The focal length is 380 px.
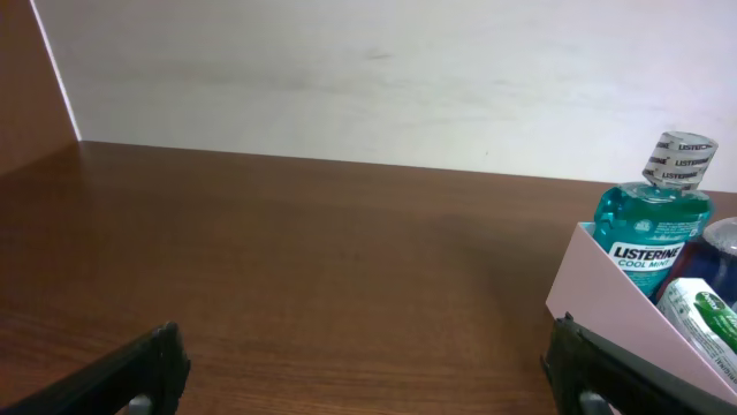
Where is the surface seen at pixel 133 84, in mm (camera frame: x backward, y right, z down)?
(-594, -380, -198)

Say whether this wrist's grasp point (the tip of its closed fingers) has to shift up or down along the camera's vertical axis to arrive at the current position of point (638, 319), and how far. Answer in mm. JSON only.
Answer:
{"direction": "down", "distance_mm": 39}

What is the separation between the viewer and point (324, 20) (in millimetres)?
530

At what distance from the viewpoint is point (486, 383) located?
0.28 metres

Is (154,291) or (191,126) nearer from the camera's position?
(154,291)

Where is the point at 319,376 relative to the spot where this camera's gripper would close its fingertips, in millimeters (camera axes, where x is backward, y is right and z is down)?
(-182, -37, 91)

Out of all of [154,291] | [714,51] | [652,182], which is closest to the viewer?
[652,182]

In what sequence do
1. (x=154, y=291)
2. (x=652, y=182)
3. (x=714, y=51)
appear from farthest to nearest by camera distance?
(x=714, y=51)
(x=154, y=291)
(x=652, y=182)

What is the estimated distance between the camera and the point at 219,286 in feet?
1.17

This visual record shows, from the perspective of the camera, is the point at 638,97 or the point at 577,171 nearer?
the point at 638,97

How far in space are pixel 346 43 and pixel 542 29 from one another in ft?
0.91

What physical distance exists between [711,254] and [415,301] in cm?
24.1

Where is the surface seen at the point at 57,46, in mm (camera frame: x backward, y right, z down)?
(-570, -482, -249)

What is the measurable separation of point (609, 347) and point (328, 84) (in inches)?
21.93

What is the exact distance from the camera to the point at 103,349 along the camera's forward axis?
28.6cm

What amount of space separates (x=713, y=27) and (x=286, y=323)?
25.91 inches

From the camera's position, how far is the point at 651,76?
21.05 inches

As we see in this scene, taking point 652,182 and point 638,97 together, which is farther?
point 638,97

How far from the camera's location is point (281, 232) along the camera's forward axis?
1.448 ft

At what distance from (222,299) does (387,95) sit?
15.18 inches

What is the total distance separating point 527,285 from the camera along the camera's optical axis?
381 mm

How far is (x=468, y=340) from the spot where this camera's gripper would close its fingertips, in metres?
0.25

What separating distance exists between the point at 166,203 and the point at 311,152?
9.46 inches

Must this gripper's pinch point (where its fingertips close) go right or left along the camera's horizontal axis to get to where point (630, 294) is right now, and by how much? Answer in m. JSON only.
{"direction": "right", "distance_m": 0.176}

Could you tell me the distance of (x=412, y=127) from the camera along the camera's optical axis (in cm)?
60.0

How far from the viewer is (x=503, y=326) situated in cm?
33.0

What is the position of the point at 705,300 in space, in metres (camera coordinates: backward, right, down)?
(-0.277, 0.251, 0.069)
